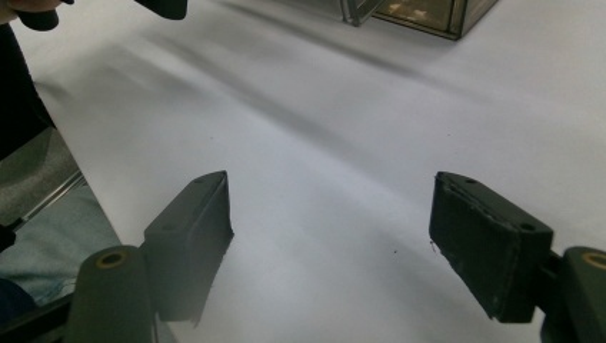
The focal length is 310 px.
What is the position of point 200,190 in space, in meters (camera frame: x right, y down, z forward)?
(-0.028, 0.005, 0.085)

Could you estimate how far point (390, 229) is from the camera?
141mm

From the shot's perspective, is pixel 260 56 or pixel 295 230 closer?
pixel 295 230

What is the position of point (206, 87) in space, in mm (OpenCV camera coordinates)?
(-71, -62, 230)

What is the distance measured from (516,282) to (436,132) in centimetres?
10.6

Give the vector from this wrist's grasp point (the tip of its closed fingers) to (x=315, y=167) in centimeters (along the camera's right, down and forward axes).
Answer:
(-0.2, -0.8, 5.6)

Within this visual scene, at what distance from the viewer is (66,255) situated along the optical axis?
0.27m

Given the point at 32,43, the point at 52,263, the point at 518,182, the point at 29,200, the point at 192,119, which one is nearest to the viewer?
the point at 518,182

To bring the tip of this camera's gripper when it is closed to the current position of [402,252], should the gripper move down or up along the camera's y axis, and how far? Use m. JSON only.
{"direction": "down", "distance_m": 0.029}

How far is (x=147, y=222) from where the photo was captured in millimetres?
178

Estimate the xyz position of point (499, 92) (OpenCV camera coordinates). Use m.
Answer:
(0.105, -0.042, 0.164)

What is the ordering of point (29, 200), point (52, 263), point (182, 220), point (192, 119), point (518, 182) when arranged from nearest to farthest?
point (182, 220)
point (518, 182)
point (192, 119)
point (52, 263)
point (29, 200)

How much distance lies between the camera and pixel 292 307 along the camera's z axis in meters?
0.13

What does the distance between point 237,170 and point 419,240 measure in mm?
105

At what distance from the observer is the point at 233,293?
14.4 centimetres

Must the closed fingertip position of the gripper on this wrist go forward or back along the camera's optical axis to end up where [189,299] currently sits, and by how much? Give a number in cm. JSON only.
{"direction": "back", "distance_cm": 4.3}

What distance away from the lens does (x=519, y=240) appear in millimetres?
64

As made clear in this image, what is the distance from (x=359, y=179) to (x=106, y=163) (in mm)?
174

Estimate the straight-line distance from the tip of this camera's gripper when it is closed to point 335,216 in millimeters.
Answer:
43

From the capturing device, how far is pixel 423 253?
0.433 feet

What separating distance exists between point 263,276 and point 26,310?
0.23 metres

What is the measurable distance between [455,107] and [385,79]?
0.04 metres

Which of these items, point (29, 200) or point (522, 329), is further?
point (29, 200)

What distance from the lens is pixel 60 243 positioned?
284 mm

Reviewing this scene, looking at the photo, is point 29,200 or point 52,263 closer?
point 52,263

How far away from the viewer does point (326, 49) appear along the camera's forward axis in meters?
0.22
